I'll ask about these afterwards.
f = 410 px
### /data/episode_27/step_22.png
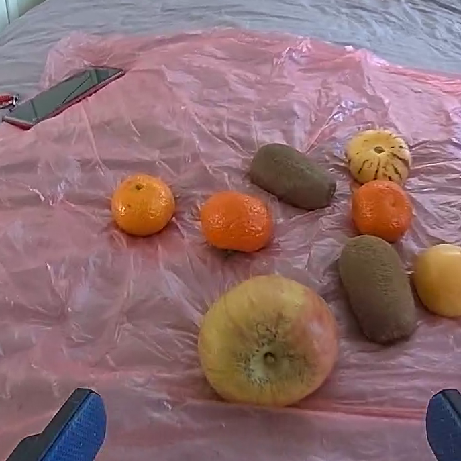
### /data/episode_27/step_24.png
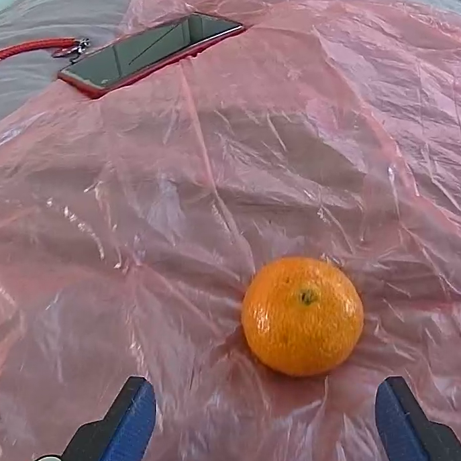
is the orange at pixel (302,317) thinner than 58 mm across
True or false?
true
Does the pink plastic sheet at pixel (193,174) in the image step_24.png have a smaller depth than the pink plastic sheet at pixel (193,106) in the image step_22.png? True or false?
true
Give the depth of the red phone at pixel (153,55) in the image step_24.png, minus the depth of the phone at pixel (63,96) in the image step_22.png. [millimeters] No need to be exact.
-134
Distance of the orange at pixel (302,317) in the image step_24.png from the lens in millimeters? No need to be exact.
140
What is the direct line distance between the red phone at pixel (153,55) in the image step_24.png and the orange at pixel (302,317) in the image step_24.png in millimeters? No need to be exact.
265
